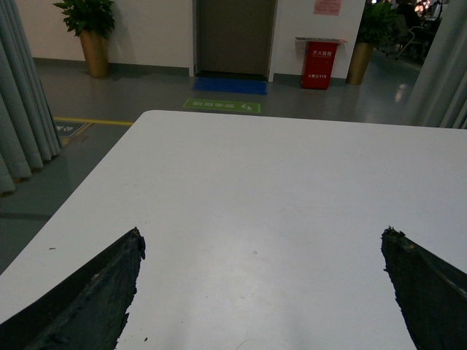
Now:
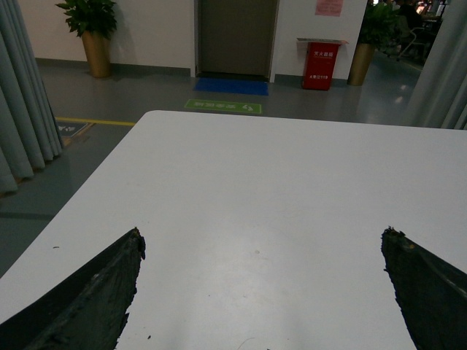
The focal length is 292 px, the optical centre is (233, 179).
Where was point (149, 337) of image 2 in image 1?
[146, 339]
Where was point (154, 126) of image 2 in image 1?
[152, 126]
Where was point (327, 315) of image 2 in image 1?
[326, 316]
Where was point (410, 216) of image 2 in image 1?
[409, 216]
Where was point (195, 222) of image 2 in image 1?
[193, 223]
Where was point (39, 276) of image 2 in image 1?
[35, 278]
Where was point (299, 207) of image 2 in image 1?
[298, 207]
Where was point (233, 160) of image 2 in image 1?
[232, 160]
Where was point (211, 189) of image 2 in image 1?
[209, 189]
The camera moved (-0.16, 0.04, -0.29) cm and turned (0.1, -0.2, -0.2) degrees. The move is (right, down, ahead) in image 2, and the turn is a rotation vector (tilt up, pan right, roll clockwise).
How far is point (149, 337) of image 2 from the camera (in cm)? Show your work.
In image 1: (146, 339)
Lens distortion: small
Corrected for the turn = (146, 339) rotated by (-0.1, 0.2, 0.2) degrees = (146, 339)
Shift in x = 146 − 149 = -3 px, too small to triangulate
Estimated depth ≈ 23.7 cm
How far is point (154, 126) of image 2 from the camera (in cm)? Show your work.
In image 1: (152, 126)
Lens distortion: small
Corrected for the turn = (152, 126) rotated by (-0.1, 0.2, 0.2) degrees = (153, 126)
Shift in x = 153 − 154 = -1 px, too small to triangulate
Estimated depth ≈ 64.5 cm
